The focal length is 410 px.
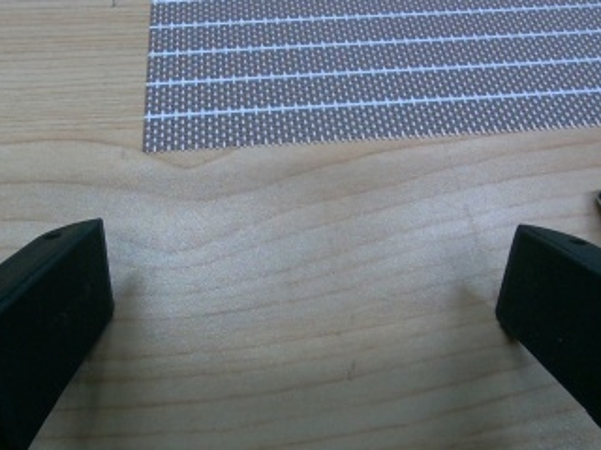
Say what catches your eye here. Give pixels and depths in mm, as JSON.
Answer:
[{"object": "placemat", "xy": [393, 75], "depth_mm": 131}]

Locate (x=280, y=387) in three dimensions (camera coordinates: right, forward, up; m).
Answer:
(-0.005, 0.092, -0.037)

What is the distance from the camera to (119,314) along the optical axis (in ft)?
0.314

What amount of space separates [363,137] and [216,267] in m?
0.057

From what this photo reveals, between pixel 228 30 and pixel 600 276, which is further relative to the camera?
pixel 228 30

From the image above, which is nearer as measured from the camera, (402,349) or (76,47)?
(402,349)

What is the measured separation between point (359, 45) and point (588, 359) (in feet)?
0.355

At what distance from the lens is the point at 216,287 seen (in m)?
0.100

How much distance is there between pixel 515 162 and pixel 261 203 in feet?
0.240

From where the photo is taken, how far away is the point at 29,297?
0.197 ft

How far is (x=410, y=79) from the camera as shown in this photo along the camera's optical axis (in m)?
0.131

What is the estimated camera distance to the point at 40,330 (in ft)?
0.205

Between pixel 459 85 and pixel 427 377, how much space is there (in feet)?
0.291

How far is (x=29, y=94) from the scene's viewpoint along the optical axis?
0.120 metres

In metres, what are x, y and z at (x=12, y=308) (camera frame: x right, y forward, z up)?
(-0.043, 0.057, -0.012)

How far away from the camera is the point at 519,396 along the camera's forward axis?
0.313 ft

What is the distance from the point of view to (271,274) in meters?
0.102

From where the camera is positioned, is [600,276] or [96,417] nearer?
[600,276]
